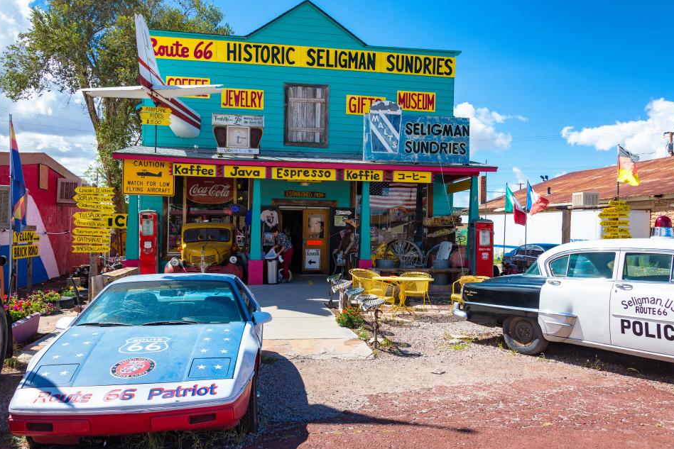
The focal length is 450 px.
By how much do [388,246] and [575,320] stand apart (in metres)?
8.58

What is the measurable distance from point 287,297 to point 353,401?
604cm

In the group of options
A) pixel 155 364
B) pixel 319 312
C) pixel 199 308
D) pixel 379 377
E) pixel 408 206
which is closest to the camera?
pixel 155 364

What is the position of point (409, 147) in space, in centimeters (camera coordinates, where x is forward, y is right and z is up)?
(1257, 200, 212)

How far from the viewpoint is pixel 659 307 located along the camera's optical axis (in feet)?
17.4

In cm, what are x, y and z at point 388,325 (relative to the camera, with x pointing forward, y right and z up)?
(844, 97, -189)

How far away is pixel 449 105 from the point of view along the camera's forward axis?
50.5ft

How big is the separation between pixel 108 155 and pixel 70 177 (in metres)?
4.21

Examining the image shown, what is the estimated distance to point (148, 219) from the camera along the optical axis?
11.6 meters

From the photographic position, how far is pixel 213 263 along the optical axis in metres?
11.8

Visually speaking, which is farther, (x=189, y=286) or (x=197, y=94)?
(x=197, y=94)

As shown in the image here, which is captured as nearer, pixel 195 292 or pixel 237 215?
pixel 195 292

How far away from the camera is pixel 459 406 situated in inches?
185

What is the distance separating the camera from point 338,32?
14.8 metres

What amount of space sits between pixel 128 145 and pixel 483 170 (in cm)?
1565

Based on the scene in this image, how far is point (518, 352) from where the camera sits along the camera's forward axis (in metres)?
6.72

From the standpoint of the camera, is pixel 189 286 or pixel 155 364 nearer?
pixel 155 364

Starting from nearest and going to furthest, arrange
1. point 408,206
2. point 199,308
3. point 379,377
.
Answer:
point 199,308
point 379,377
point 408,206

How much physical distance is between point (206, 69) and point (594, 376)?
13.2 meters

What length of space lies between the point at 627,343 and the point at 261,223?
9505 mm

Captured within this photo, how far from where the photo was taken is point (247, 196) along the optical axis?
14265 mm

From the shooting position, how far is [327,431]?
4.03 m

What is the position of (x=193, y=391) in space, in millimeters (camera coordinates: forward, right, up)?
(3229, -1033, -1208)
